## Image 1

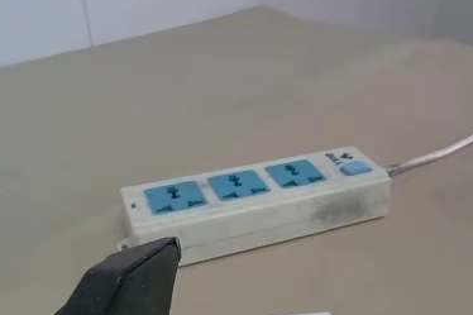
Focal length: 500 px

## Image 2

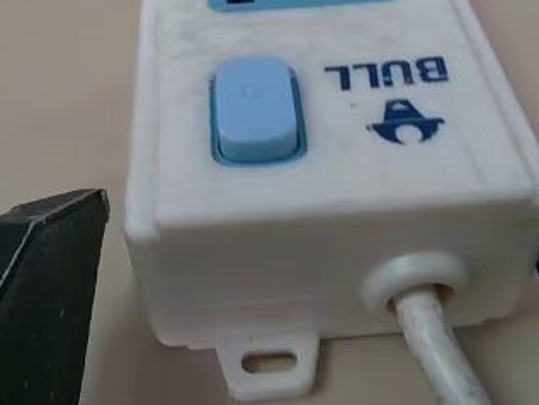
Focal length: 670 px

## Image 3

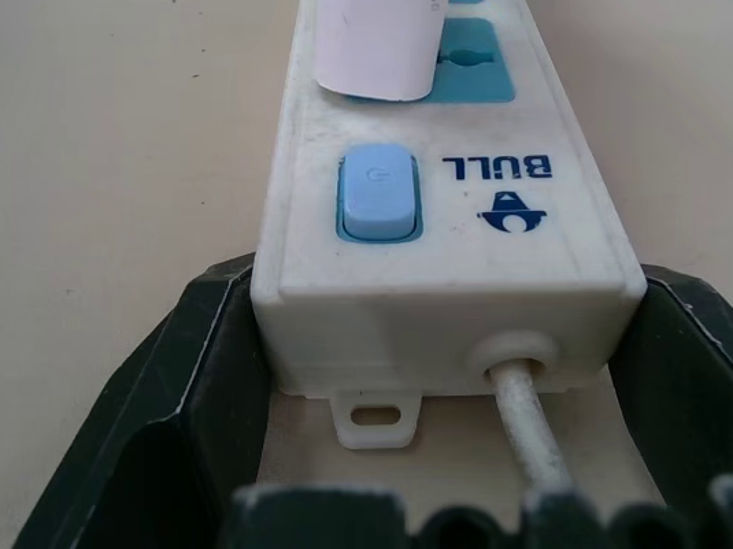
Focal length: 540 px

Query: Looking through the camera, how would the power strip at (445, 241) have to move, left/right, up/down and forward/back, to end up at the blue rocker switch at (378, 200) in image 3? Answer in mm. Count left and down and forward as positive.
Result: [+10, -6, +0]
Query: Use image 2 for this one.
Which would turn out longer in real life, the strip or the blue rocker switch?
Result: strip
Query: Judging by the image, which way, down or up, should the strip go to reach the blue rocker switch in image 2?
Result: down
